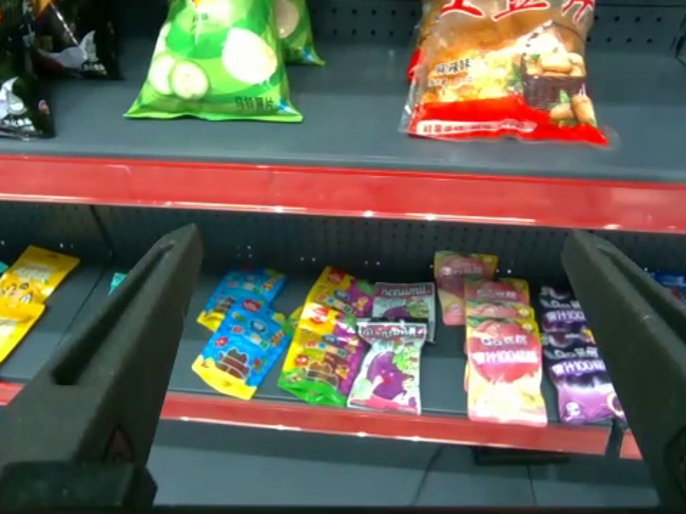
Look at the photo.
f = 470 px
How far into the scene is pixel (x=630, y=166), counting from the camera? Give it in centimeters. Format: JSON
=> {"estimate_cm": 38.5}
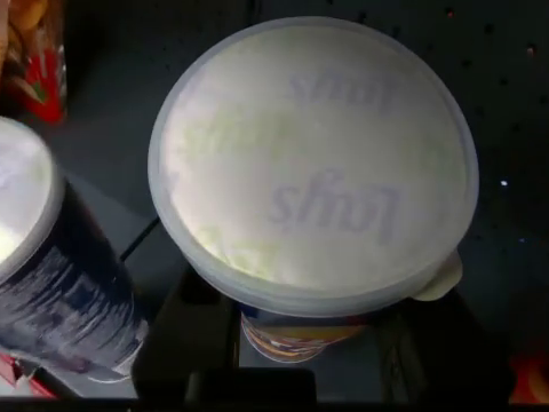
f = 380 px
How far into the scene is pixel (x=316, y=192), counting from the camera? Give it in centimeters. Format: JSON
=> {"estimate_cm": 7.3}
